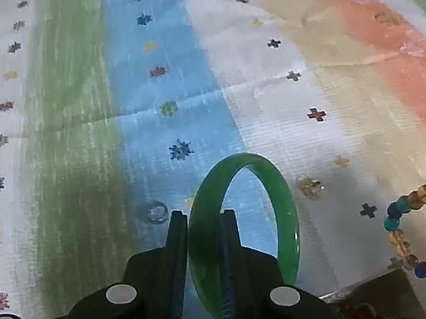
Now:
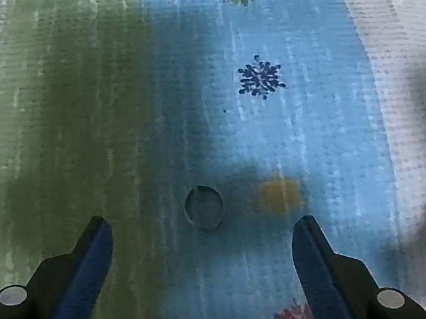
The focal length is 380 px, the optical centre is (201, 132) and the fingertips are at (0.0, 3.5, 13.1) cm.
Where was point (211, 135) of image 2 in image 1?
[158, 180]
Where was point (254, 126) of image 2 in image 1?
[180, 173]
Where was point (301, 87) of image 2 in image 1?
[201, 150]
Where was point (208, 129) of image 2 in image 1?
[156, 178]
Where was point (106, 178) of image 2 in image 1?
[108, 208]
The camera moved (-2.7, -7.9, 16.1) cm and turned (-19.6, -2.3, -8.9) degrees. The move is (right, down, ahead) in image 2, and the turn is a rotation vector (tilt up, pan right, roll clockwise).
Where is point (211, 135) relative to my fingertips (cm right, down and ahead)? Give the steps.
Match in image 1: (158, 180)
Lens distortion: small
With the camera's turn undone = (158, 180) rotated by (19.6, 2.3, 8.9) degrees = (176, 43)
Parallax in y = 43 - 135 = -92 px
Pixels from centre = 43 - 132 = -89 px
Depth = (focal length * move down - pixels from centre * move ahead) / parallax = (380 * (-7.9) - (-89) * 16.1) / (-92) = (-3002 - (-1432.9)) / (-92) = -1569.1 / (-92) = 17.1 cm
Right of the camera = (x - centre x) * depth / focal length = (211 - 201) * 17.1 / 380 = 0.5 cm
Down from the camera = (y - centre y) * depth / focal length = (135 - 132) * 17.1 / 380 = 0.1 cm
Offset = (right, down, depth) - fingertips = (0.5, 0.1, 17.1) - (0.0, 3.5, 13.1) = (0.5, -3.4, 4.0) cm
Between the fingers? no
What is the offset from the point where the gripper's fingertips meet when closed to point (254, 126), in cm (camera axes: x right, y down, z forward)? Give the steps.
Match in image 1: (180, 173)
Lens distortion: small
With the camera's turn undone = (180, 173) rotated by (19.6, 2.3, 8.9) degrees = (199, 39)
Parallax in y = 39 - 126 = -87 px
Pixels from centre = 39 - 132 = -93 px
Depth = (focal length * move down - pixels from centre * move ahead) / parallax = (380 * (-7.9) - (-93) * 16.1) / (-87) = (-3002 - (-1497.3)) / (-87) = -1504.7 / (-87) = 17.3 cm
Right of the camera = (x - centre x) * depth / focal length = (254 - 201) * 17.3 / 380 = 2.4 cm
Down from the camera = (y - centre y) * depth / focal length = (126 - 132) * 17.3 / 380 = -0.3 cm
Offset = (right, down, depth) - fingertips = (2.4, -0.3, 17.3) - (0.0, 3.5, 13.1) = (2.4, -3.8, 4.2) cm
Between the fingers? no
